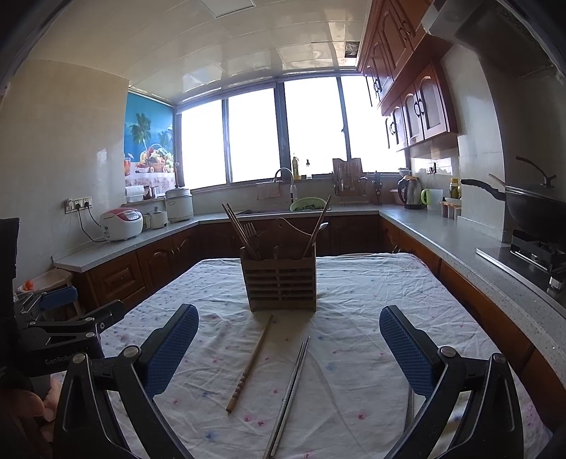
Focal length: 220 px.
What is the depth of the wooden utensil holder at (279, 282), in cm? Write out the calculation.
Physical size ≈ 14.5 cm
Opposite edges: (244, 279), (316, 277)
Size in the image = √((316 − 244)² + (279 − 277)²) = 72 px
Depth = focal length × physical size / size in the image = 220 × 14.5 / 72 = 44.3 cm
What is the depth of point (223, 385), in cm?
24.9
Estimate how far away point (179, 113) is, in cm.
218.9
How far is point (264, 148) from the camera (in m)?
2.22
